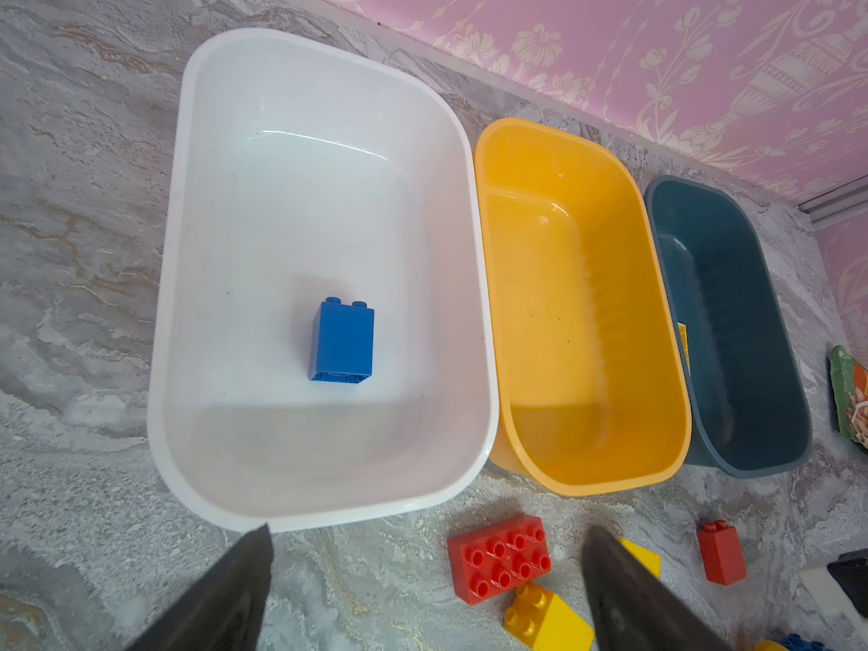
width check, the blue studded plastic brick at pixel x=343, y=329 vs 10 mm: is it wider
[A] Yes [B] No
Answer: [A]
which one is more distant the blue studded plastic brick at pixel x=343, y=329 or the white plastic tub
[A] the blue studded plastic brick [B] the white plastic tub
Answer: [B]
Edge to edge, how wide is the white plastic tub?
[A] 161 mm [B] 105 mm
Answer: [A]
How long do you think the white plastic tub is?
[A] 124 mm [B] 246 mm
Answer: [B]
